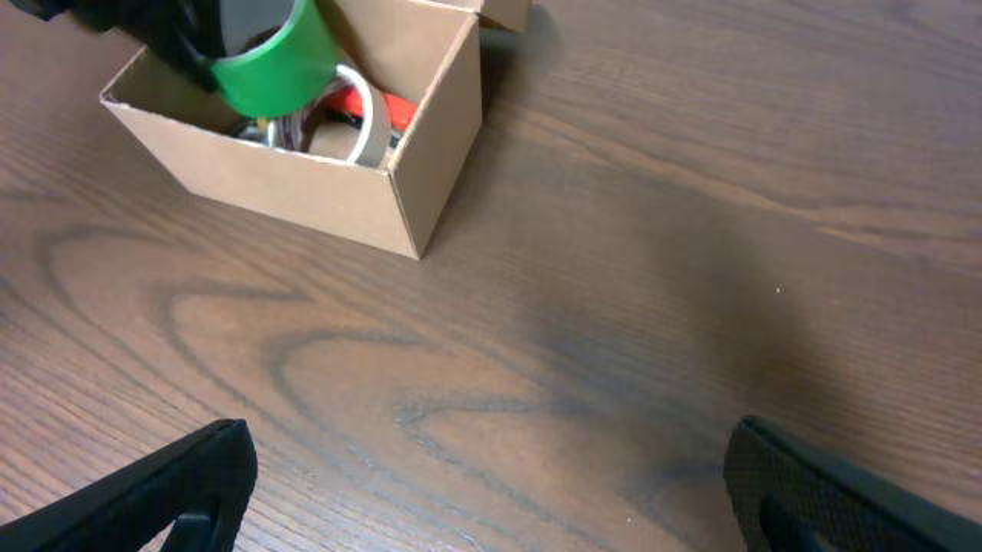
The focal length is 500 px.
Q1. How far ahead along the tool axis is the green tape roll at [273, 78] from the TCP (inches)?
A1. 9.8 in

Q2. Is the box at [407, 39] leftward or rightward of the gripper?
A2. Left

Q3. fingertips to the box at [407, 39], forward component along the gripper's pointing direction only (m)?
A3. 0.316 m

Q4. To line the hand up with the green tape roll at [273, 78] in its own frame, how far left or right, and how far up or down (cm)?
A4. Left: 13.1 cm, then up: 5.4 cm

